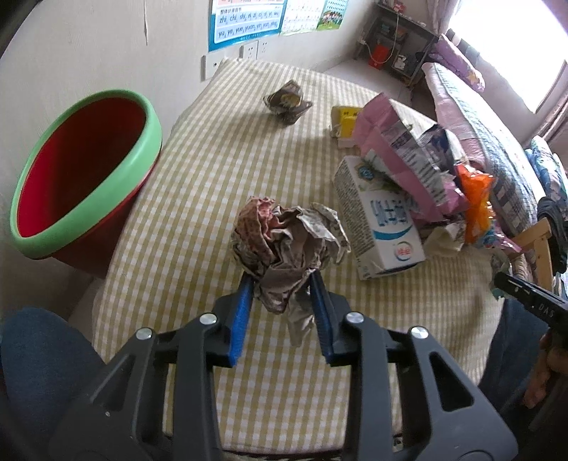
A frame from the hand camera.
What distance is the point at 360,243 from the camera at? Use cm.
roughly 17.6 cm
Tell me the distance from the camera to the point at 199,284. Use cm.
roughly 15.1 cm
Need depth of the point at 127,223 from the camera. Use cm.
roughly 15.8 cm
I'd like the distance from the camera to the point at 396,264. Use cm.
roughly 14.9 cm
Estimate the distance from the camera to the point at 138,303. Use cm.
roughly 13.3 cm
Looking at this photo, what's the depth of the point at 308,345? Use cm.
roughly 14.6 cm
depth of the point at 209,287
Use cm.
roughly 15.2 cm
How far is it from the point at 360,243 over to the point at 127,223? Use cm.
roughly 20.3 cm
